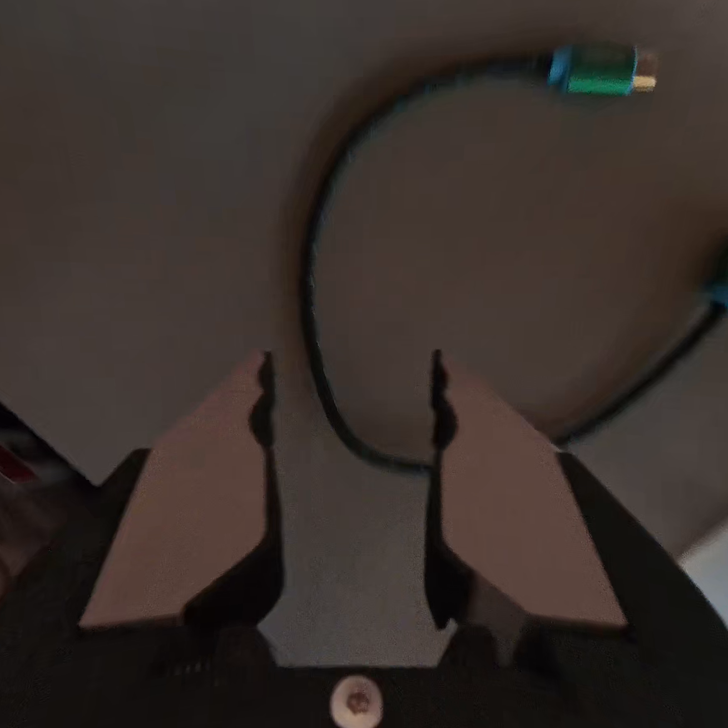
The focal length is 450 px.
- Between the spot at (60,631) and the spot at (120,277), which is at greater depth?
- The spot at (120,277).
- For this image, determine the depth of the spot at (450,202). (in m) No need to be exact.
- 0.20 meters.
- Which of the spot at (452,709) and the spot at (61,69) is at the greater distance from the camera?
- The spot at (61,69).
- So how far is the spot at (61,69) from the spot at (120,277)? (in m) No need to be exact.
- 0.09 meters.
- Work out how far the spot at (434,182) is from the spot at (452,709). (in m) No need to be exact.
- 0.20 meters.
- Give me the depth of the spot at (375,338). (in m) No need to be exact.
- 0.21 meters.
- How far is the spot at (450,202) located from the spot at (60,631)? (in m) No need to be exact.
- 0.20 meters.
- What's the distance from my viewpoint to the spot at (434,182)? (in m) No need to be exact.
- 0.20 meters.
